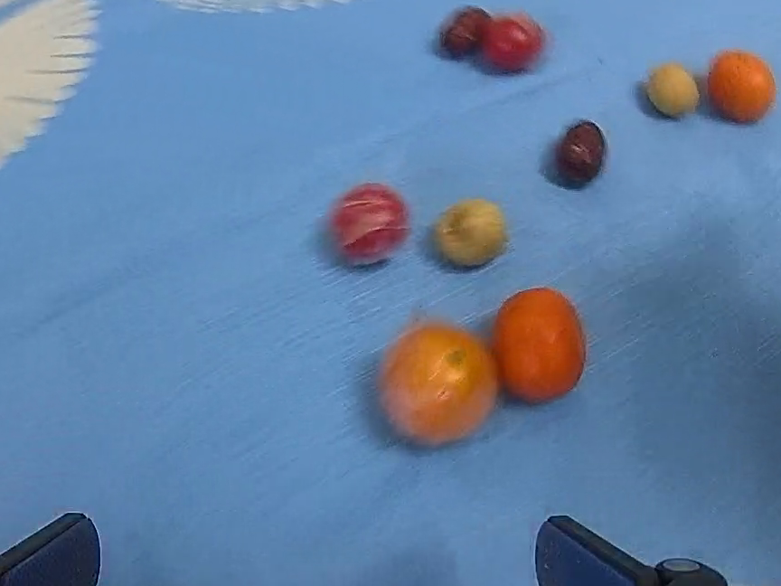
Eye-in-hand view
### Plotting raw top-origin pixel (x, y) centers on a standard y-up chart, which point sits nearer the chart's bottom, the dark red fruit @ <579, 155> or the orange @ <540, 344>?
The dark red fruit

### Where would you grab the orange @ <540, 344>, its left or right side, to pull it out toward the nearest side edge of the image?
Right

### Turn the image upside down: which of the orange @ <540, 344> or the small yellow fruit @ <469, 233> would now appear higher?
The orange

